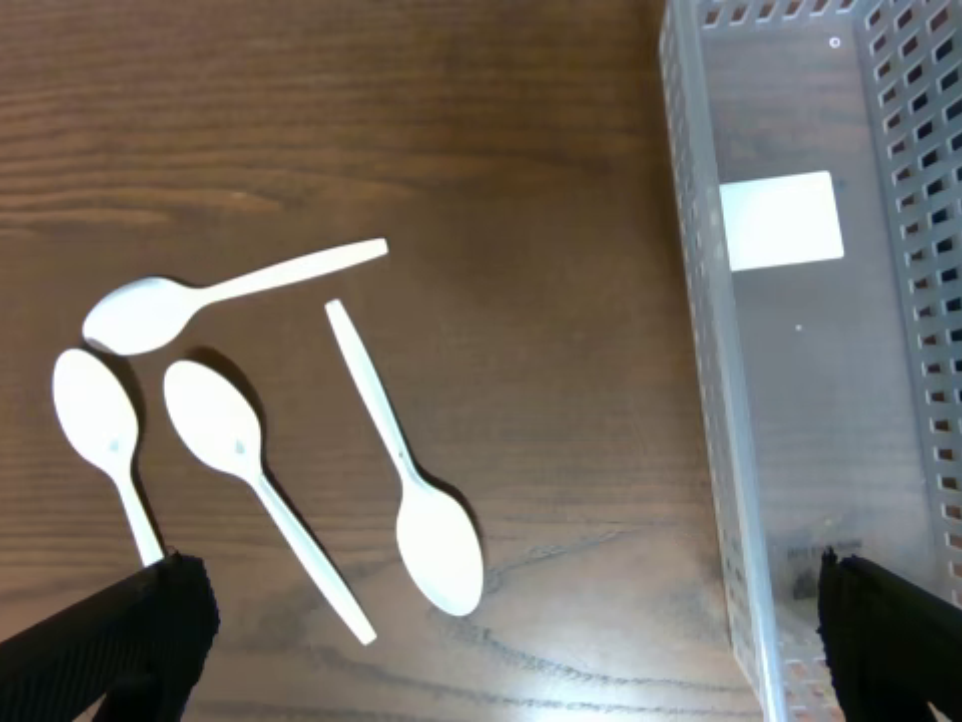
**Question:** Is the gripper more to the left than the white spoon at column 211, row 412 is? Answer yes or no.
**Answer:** No

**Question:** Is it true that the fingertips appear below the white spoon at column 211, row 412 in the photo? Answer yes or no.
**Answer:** Yes.

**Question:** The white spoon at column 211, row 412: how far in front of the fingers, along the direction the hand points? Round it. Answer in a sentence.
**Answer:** The remaining forward travel before the fingers are even with the white spoon at column 211, row 412 is 21 cm.

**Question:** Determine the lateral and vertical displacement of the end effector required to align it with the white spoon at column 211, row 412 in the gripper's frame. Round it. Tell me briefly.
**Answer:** You'd move 15 cm to the left and 9 cm down.

